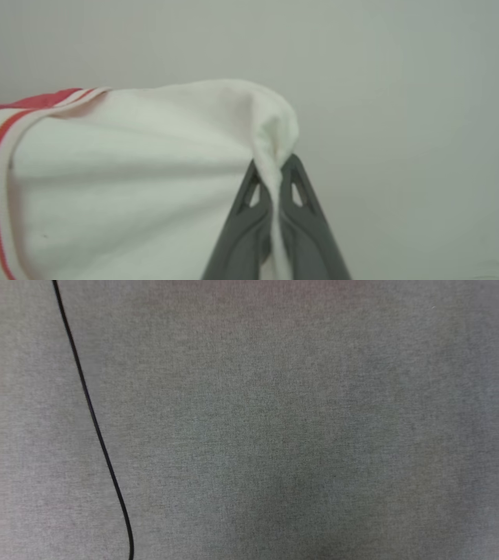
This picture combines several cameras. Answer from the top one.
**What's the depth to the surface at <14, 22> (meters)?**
0.268 m.

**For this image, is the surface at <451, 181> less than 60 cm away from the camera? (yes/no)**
Yes.

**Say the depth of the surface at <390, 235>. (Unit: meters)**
0.350 m.

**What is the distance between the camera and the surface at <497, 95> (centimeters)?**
29.5 cm.

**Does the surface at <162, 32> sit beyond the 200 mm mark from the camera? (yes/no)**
Yes.

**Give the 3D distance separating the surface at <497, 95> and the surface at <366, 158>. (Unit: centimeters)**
13.6 cm.

